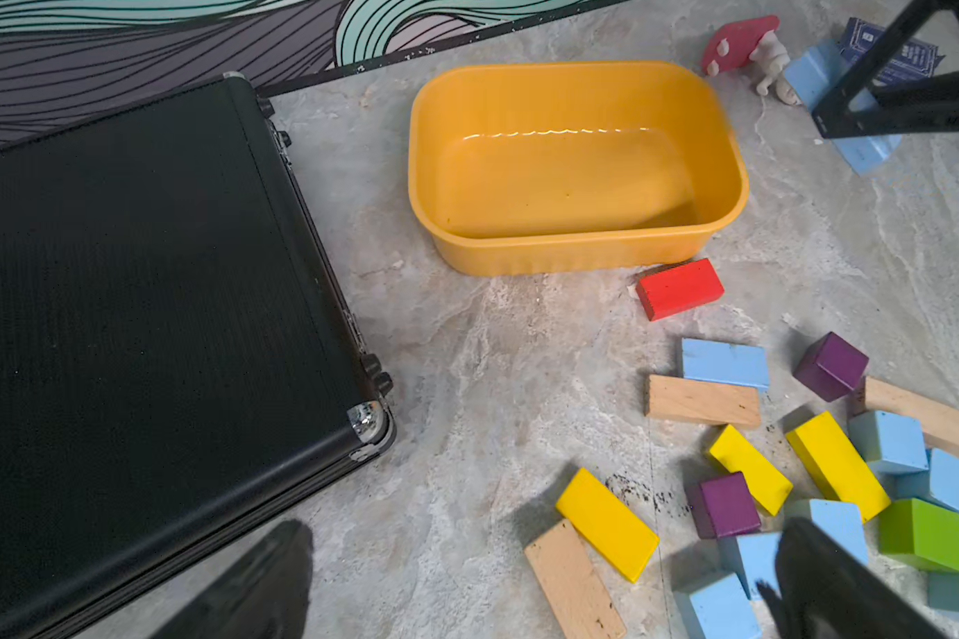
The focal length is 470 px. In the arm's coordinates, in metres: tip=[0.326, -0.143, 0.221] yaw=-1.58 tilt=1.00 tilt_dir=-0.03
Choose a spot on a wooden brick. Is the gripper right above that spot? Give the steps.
Wooden brick: at (558, 557)
Spot straight below the gripper: (530, 549)
Gap right in the image: about 0.016 m
Gap up in the image: about -0.003 m
Image right, in the arm's axes = (cos(yaw), sin(yaw)) = (cos(-1.58), sin(-1.58)) = (-0.009, -1.000)
Image up, in the arm's axes = (-sin(yaw), cos(yaw)) = (1.000, -0.009)
Move = gap right * image right + gap up * image up = 0.016 * (-0.009, -1.000) + (-0.003) * (1.000, -0.009) = (-0.003, -0.016) m
Target = tip + move = (0.326, -0.143) + (-0.003, -0.016) = (0.323, -0.159) m
Distance to move = sqrt((-0.003)^2 + (-0.016)^2) = 0.016 m
Lined up (within 0.02 m)? 0.016 < 0.02, so yes
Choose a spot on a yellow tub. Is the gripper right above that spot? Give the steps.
Yellow tub: at (576, 166)
Spot straight below the gripper: (530, 549)
Gap right in the image: about 0.038 m
Gap up in the image: about 0.279 m
Image right, in the arm's axes = (cos(yaw), sin(yaw)) = (cos(-1.58), sin(-1.58)) = (-0.009, -1.000)
Image up, in the arm's axes = (-sin(yaw), cos(yaw)) = (1.000, -0.009)
Move = gap right * image right + gap up * image up = 0.038 * (-0.009, -1.000) + 0.279 * (1.000, -0.009) = (0.279, -0.041) m
Target = tip + move = (0.326, -0.143) + (0.279, -0.041) = (0.605, -0.184) m
Distance to move = sqrt(0.279^2 + (-0.041)^2) = 0.282 m
Lined up (within 0.02 m)? 0.282 >= 0.02, so no
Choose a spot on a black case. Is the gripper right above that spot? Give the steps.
Black case: at (156, 386)
Spot straight below the gripper: (530, 549)
Gap right in the image: about -0.205 m
Gap up in the image: about 0.072 m
Image right, in the arm's axes = (cos(yaw), sin(yaw)) = (cos(-1.58), sin(-1.58)) = (-0.009, -1.000)
Image up, in the arm's axes = (-sin(yaw), cos(yaw)) = (1.000, -0.009)
Move = gap right * image right + gap up * image up = -0.205 * (-0.009, -1.000) + 0.072 * (1.000, -0.009) = (0.074, 0.204) m
Target = tip + move = (0.326, -0.143) + (0.074, 0.204) = (0.400, 0.061) m
Distance to move = sqrt(0.074^2 + 0.204^2) = 0.217 m
Lined up (within 0.02 m)? 0.217 >= 0.02, so no
